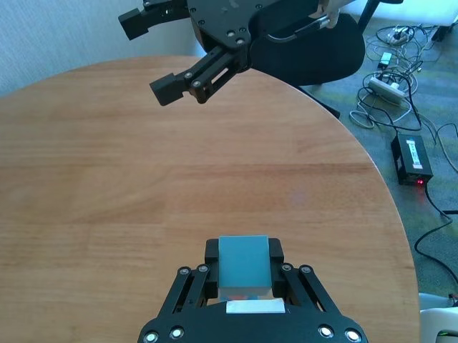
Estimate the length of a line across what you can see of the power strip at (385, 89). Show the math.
Actual size ≈ 19.0 cm
Opposite edges: (369, 80), (402, 99)
Size in the image = √((402 - 369)² + (99 - 80)²) = 38 px
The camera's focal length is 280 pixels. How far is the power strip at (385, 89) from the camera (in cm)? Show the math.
Depth = focal length × actual size / size in the image = 280 × 19.0 / 38 = 140.0 cm
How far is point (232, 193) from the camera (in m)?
0.307
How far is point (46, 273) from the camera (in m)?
0.263
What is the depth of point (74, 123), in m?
0.382
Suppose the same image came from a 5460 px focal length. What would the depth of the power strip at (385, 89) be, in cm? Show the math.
Depth = focal length × actual size / size in the image = 5460 × 19.0 / 38 = 2730.0 cm
